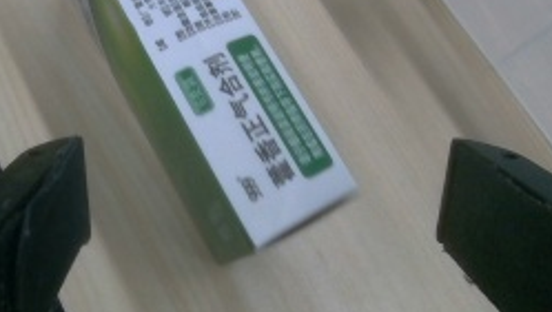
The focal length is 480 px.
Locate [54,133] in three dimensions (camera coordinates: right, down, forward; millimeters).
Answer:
(-89, -9, 184)

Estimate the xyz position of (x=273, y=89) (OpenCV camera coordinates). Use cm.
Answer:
(-0.1, -1.5, 10.9)

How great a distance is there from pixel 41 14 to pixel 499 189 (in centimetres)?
19.0

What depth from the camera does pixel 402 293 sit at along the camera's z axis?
7.95 inches

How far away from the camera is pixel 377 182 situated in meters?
0.213

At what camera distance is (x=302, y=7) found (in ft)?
0.749

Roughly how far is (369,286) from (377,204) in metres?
0.034

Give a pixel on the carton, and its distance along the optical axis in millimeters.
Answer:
[193,54], 107 millimeters

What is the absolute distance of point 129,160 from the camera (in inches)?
7.44

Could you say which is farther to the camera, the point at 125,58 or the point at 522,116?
the point at 522,116

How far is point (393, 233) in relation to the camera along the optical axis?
0.683 ft

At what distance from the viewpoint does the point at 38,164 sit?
80mm

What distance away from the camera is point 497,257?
0.088 metres

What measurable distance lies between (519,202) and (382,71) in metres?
0.154

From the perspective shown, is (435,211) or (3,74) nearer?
(3,74)

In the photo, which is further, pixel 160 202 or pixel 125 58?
pixel 160 202

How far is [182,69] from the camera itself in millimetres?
105

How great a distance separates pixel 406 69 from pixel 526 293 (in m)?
0.164
